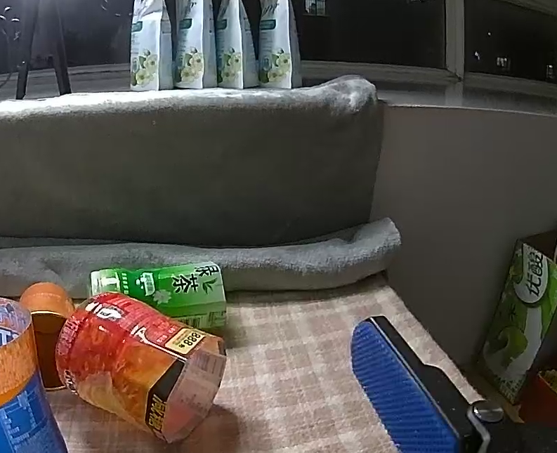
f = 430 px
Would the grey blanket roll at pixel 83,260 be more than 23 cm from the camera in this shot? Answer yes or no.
Yes.
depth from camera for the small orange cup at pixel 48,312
About 27.8 cm.
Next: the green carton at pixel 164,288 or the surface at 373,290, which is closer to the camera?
The green carton at pixel 164,288.
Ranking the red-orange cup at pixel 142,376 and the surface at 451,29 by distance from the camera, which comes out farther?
The surface at 451,29.
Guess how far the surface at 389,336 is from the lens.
About 10.4 cm.
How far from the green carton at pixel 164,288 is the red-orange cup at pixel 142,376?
About 12.1 cm.
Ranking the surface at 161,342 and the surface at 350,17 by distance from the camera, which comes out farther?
The surface at 350,17.
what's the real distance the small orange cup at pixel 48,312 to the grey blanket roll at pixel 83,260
About 13.6 cm.
